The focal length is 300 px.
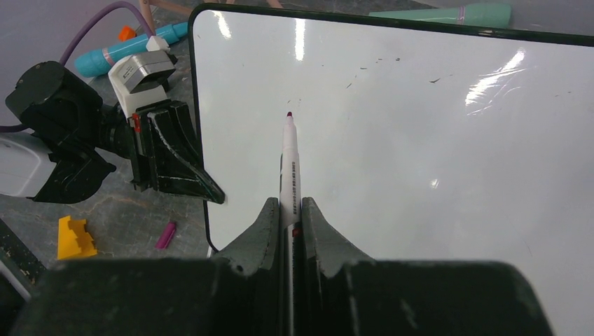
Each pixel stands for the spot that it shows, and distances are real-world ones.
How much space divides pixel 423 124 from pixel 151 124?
0.266 meters

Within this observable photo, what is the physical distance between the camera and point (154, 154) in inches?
13.00

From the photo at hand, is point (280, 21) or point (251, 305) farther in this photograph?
point (280, 21)

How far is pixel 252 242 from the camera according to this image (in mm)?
90

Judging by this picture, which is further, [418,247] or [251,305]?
[418,247]

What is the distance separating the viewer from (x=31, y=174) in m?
0.313

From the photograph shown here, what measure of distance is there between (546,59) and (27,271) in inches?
27.77

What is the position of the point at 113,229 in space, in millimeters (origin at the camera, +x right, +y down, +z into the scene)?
(-288, 96, 474)

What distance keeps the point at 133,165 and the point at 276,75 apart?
7.67 inches

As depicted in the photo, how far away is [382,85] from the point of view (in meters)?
0.240

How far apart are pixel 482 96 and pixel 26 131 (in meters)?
0.463

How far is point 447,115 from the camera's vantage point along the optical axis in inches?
8.88

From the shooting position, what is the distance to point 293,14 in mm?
253

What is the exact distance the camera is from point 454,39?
20.7 centimetres

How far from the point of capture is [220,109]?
12.64 inches

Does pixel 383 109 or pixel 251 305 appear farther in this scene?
pixel 383 109

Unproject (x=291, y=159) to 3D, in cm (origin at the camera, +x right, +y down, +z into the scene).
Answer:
(-0.2, -0.5, 14.8)
